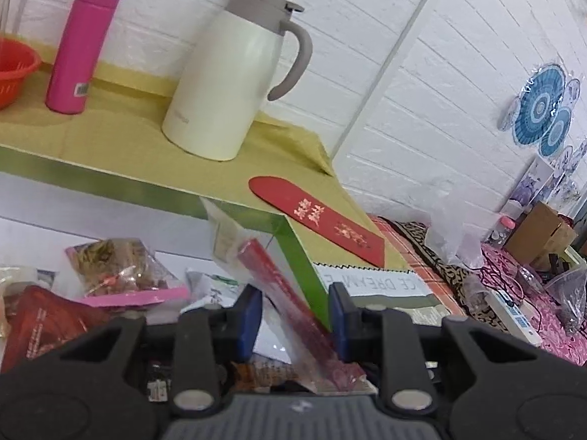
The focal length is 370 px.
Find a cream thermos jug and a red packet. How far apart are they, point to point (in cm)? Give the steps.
Cream thermos jug: pixel (227, 73), depth: about 48.4 cm
Red packet: pixel (274, 190), depth: about 54.8 cm
Difference in the image plane: about 17.2 cm
Depth difference = 54.8 - 48.4 = 6.4 cm
Distance = sqrt(difference in the image plane^2 + depth difference^2) = sqrt(17.2^2 + 6.4^2) = 18.4 cm
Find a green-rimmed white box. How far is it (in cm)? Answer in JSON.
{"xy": [14, 206], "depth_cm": 23.1}
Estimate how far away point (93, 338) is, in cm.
7.8
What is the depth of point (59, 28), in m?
0.42
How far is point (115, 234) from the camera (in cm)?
28.3
